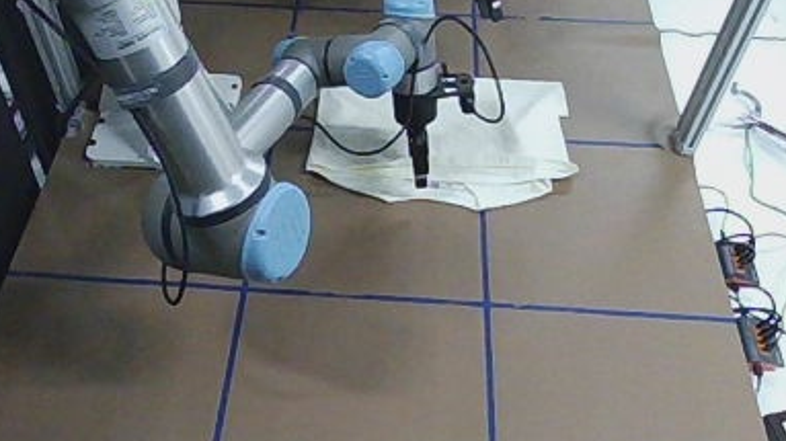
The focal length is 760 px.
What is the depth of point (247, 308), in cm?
122.8
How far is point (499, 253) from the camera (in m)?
1.301
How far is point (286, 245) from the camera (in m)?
0.853
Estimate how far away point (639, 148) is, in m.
1.446
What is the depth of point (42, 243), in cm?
130.3
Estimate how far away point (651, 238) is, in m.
1.313
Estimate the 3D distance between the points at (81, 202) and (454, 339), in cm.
70.8
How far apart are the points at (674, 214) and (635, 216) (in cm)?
7.1
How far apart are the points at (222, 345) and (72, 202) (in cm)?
42.1
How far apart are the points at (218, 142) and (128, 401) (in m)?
0.502
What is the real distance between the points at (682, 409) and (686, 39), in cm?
109.7
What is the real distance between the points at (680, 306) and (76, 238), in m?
1.018
